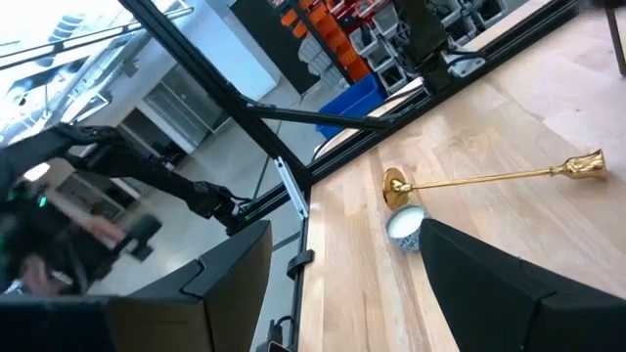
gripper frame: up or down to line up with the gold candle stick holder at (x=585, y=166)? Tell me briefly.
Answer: Shift down.
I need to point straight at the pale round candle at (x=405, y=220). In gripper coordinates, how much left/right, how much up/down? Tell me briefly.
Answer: Move the gripper 11.0cm right and 14.5cm down.
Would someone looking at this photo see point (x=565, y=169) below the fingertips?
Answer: No.
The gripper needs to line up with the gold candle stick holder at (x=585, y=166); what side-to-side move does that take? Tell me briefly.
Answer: Roughly 26.3cm right.
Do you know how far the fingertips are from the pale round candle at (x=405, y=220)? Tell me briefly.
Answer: 33.3cm away.
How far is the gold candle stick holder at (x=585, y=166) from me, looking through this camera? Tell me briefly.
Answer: The gold candle stick holder at (x=585, y=166) sits about 31.6cm away.
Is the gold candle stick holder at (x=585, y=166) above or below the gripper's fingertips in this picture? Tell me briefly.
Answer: The gold candle stick holder at (x=585, y=166) appears above the gripper's fingertips in the picture.
